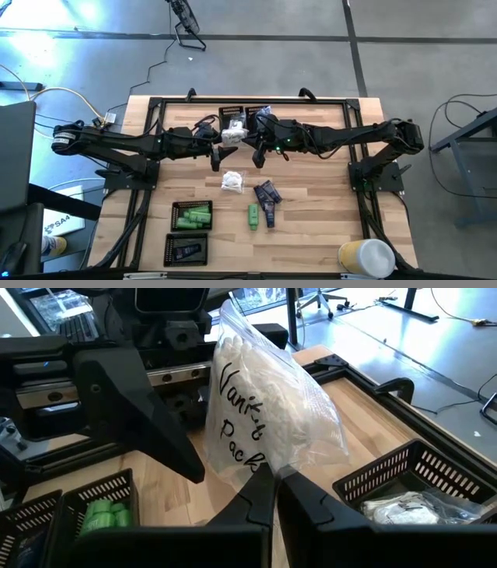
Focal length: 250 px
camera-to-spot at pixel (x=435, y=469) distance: 35 cm
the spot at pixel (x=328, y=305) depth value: 304 cm
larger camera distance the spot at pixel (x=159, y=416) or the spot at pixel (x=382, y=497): The spot at pixel (x=382, y=497)
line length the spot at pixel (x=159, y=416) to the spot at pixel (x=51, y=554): 34 cm
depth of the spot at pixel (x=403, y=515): 29 cm
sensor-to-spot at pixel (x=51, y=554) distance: 32 cm
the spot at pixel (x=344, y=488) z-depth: 34 cm
